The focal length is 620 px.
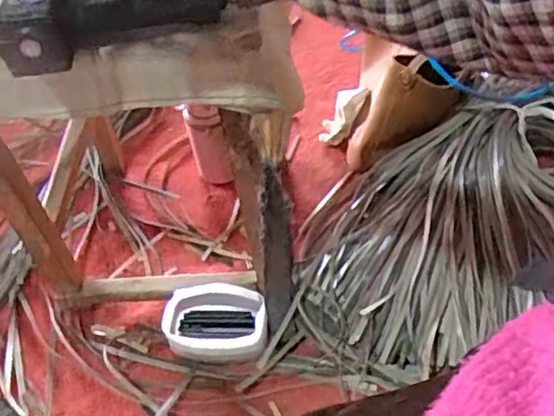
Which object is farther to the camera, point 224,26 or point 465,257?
point 465,257

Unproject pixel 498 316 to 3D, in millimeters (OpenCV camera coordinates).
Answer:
(314, 154, 850)

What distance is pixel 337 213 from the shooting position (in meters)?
1.030

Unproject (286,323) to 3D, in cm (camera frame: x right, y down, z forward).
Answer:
(1.5, 16.8, 90.1)

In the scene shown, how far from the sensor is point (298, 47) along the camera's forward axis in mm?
1285

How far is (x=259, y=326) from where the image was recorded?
34.77 inches

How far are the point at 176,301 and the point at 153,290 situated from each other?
60 mm

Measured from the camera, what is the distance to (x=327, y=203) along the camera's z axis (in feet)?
3.520

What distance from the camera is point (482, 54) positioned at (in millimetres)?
364

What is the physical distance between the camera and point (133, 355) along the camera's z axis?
936mm

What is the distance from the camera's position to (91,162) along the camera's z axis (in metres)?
1.153

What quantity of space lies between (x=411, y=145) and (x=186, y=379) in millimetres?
512

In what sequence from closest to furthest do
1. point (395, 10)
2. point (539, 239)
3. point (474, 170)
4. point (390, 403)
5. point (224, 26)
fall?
1. point (395, 10)
2. point (390, 403)
3. point (224, 26)
4. point (539, 239)
5. point (474, 170)

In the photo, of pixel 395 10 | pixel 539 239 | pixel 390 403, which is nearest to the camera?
pixel 395 10

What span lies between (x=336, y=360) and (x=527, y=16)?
0.657m

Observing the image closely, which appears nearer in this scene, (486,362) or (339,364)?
(486,362)

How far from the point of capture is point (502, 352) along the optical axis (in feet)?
1.228

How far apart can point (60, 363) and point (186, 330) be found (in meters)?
0.184

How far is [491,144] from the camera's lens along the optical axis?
95.9 centimetres

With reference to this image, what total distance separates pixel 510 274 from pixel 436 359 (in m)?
0.168

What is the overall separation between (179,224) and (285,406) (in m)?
0.374

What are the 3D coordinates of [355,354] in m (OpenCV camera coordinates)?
(0.112, 0.206, 0.860)

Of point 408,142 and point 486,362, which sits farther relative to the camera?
point 408,142
